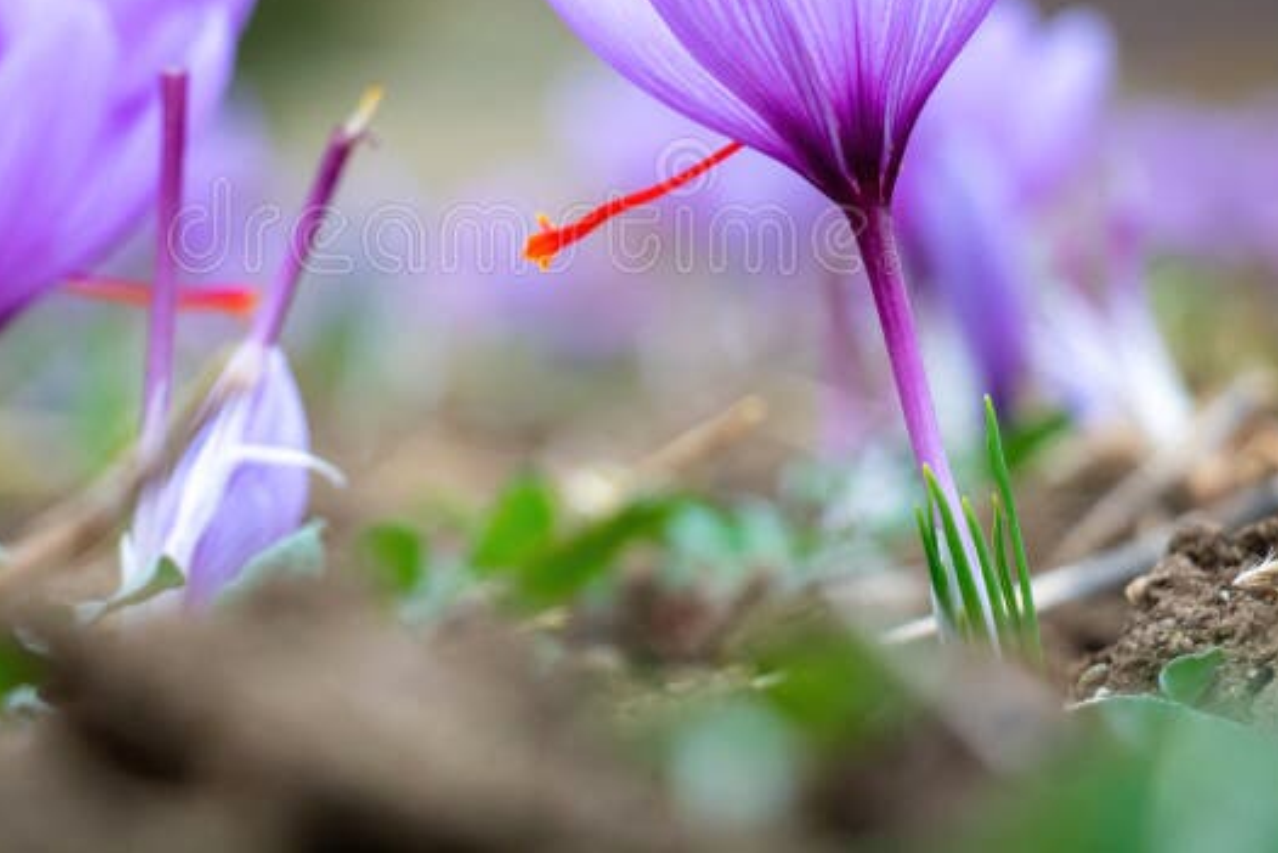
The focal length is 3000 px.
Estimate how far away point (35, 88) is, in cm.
31.1
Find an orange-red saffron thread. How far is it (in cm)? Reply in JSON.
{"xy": [613, 210], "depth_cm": 28.4}
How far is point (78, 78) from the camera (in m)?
0.312
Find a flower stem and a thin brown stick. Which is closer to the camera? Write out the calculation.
Flower stem: pixel (164, 261), depth ≈ 29.4 cm
Thin brown stick: pixel (1131, 555), depth ≈ 33.0 cm
Depths: 29.4 < 33.0
Closer to the camera: flower stem
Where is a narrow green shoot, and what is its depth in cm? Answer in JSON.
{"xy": [990, 565], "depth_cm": 25.7}
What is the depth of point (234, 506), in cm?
28.9
